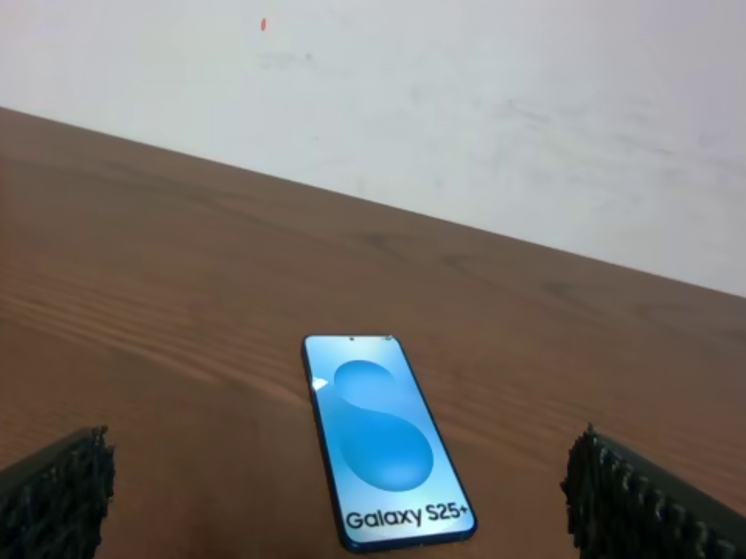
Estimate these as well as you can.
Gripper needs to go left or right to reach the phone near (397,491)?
Right.
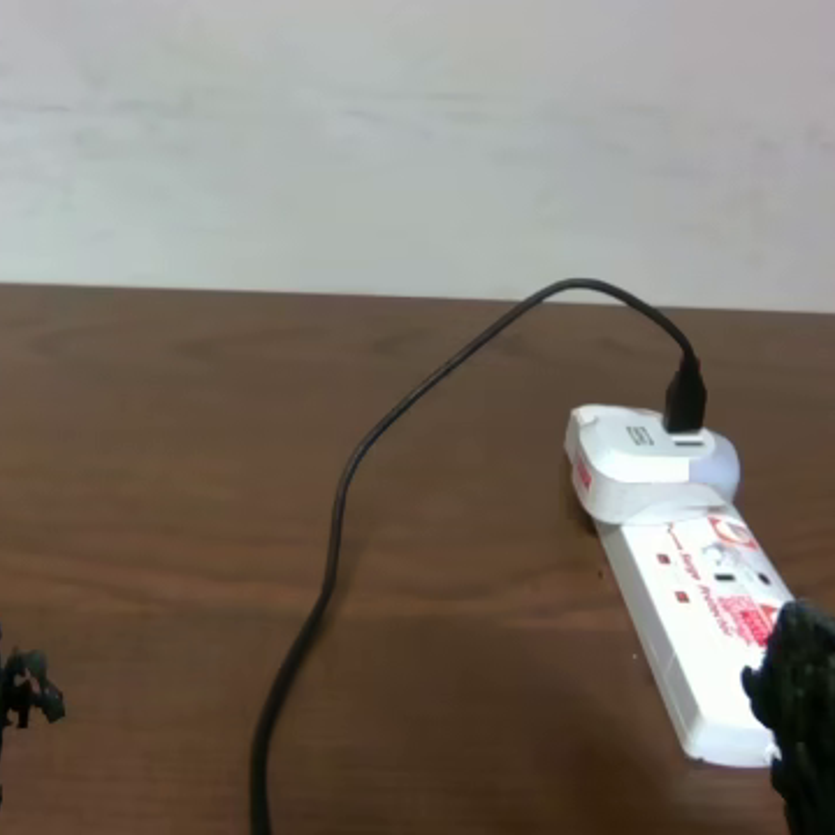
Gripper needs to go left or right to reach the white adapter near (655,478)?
Right.
